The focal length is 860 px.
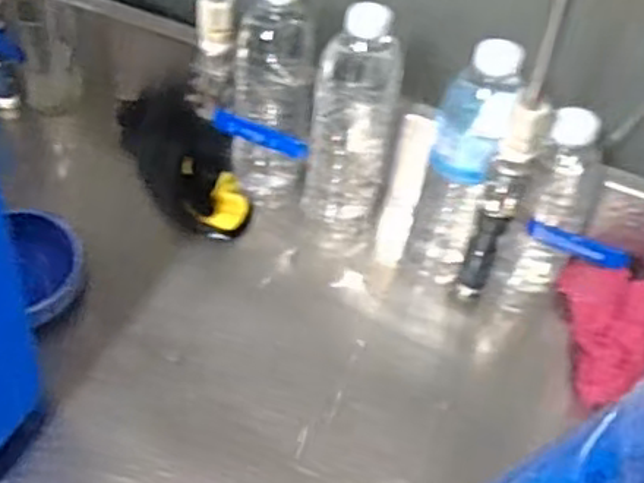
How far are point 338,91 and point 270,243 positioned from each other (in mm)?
159

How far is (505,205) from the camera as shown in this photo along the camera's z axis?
63.0 centimetres

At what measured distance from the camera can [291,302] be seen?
2.581 feet

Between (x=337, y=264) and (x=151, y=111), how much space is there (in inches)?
8.67

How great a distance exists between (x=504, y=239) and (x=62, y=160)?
474 millimetres

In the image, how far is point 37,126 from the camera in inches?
33.66

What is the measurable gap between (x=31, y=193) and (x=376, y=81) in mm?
406

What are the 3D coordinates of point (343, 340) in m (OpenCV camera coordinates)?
(0.018, 0.090, 0.794)

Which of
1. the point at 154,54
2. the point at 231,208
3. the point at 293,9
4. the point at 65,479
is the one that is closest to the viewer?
the point at 65,479

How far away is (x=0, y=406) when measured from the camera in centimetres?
55.5

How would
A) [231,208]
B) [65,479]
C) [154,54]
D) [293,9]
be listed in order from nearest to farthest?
[65,479] < [293,9] < [231,208] < [154,54]

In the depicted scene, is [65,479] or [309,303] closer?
[65,479]

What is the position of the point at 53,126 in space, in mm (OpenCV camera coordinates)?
(-277, -119, 862)

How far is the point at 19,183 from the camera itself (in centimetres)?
86.8

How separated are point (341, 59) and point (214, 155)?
16.7 cm

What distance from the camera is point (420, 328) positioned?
800mm

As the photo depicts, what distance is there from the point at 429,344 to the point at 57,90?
442mm

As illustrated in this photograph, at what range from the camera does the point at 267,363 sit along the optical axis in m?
0.766

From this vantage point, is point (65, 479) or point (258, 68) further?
point (258, 68)

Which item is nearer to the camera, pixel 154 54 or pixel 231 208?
pixel 231 208

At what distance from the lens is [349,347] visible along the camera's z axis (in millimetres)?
794

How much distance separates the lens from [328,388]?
788 mm

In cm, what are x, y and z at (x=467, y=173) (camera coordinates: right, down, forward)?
(11.2, -5.3, 68.9)
